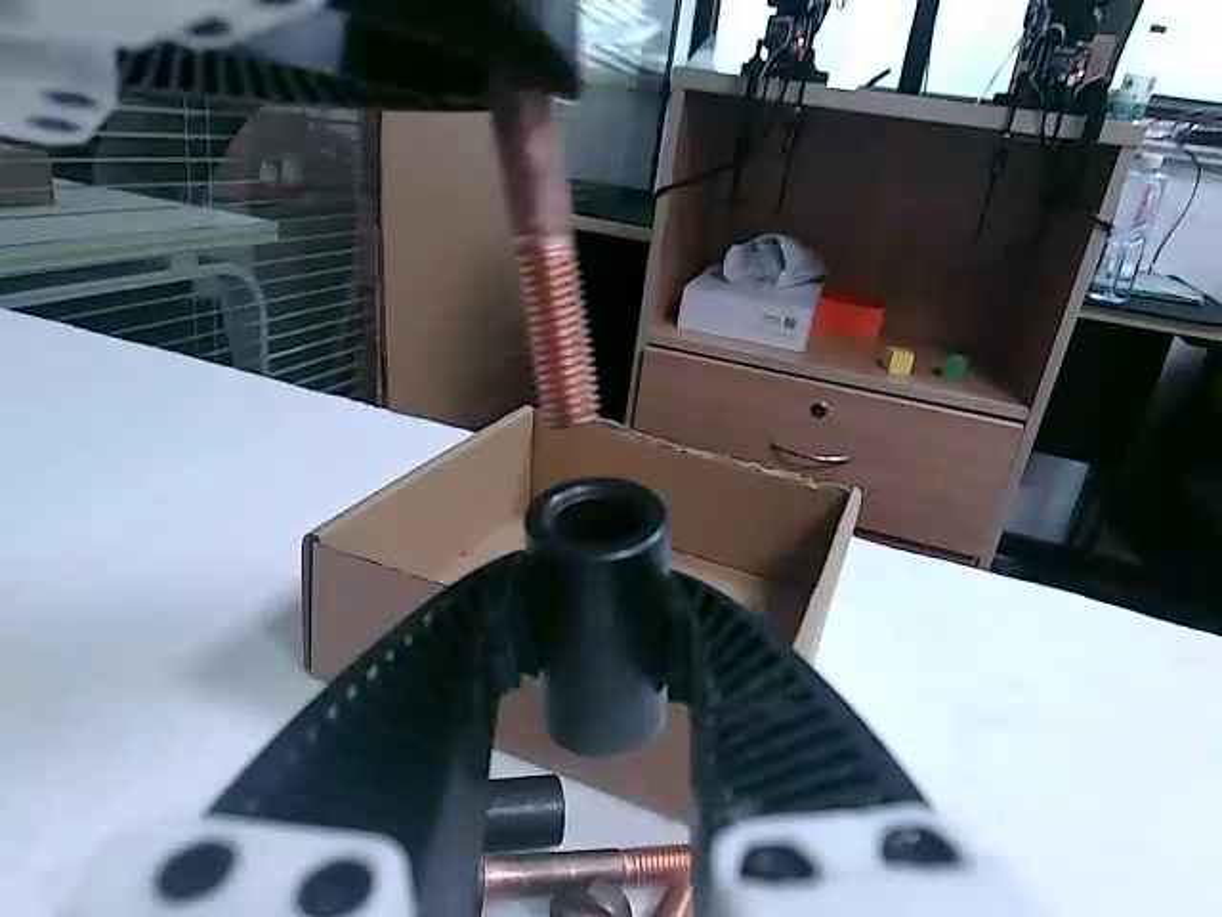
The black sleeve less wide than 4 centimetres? yep
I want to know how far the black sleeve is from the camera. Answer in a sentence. The picture puts the black sleeve at a depth of 11.8 centimetres.
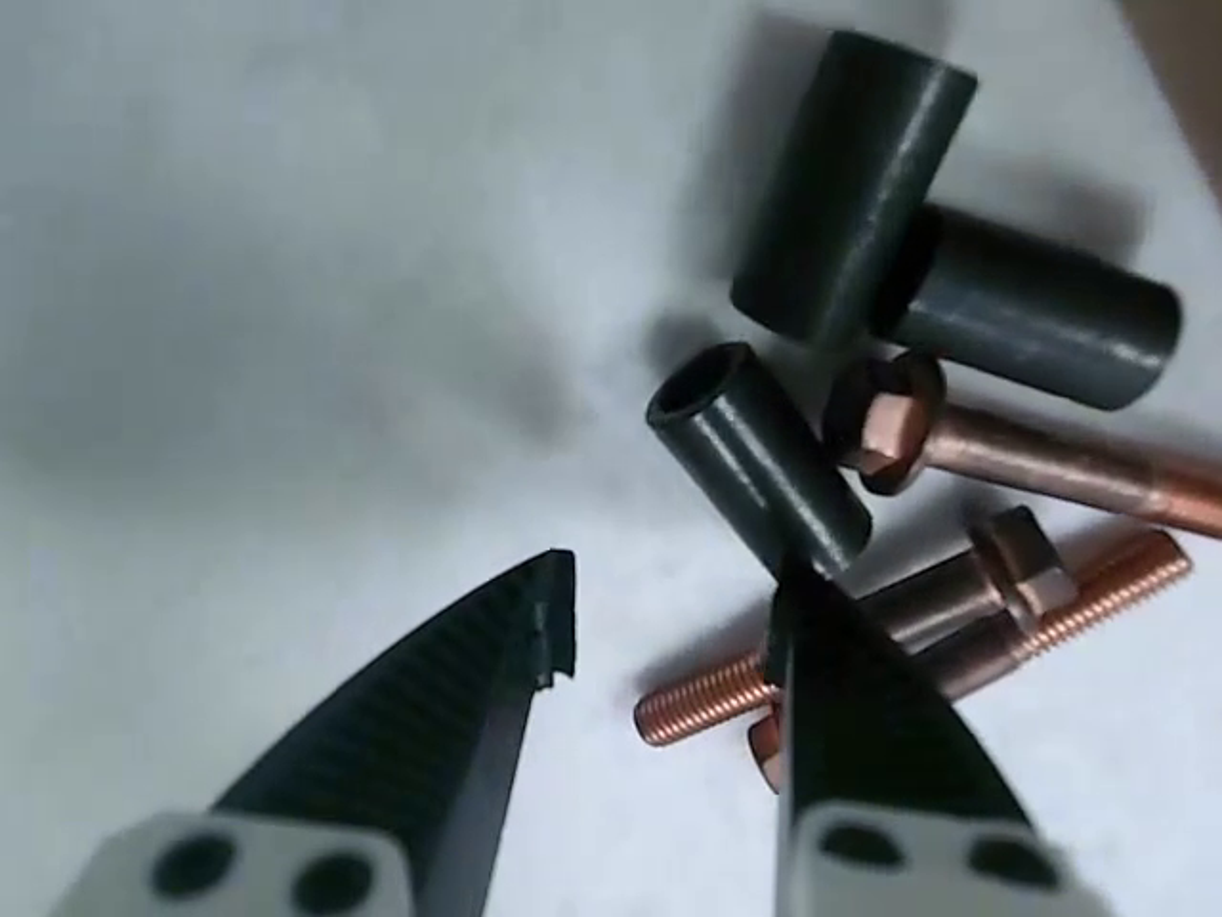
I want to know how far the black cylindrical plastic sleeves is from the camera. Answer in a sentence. The picture puts the black cylindrical plastic sleeves at a depth of 12.0 centimetres.
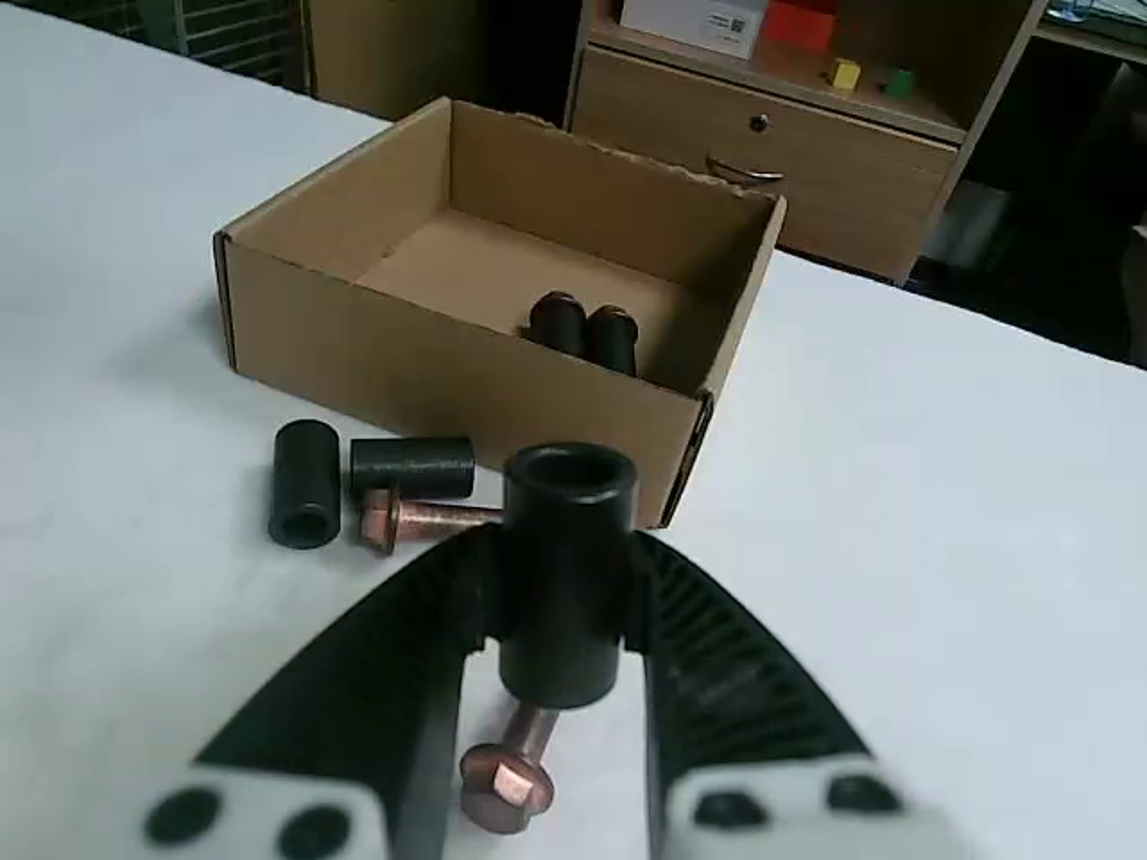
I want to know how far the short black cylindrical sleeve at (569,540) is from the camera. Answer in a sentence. The picture puts the short black cylindrical sleeve at (569,540) at a depth of 12.0 centimetres.
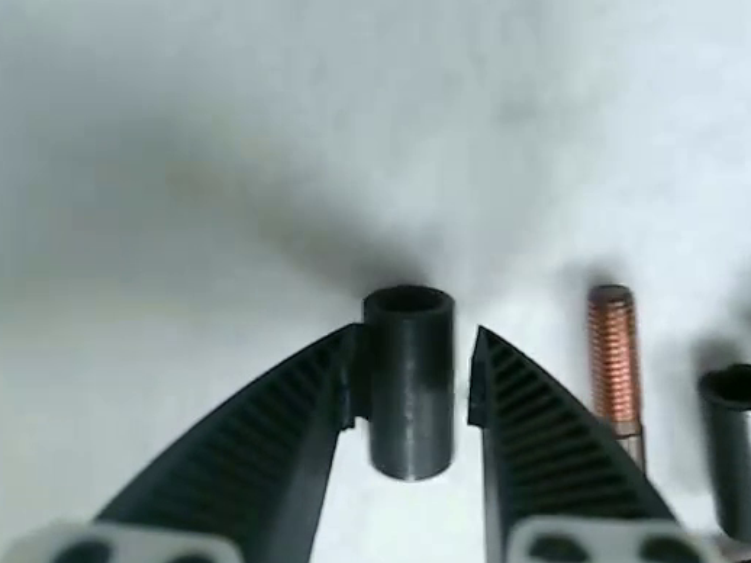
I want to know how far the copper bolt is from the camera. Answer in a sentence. The picture puts the copper bolt at a depth of 13.6 centimetres.
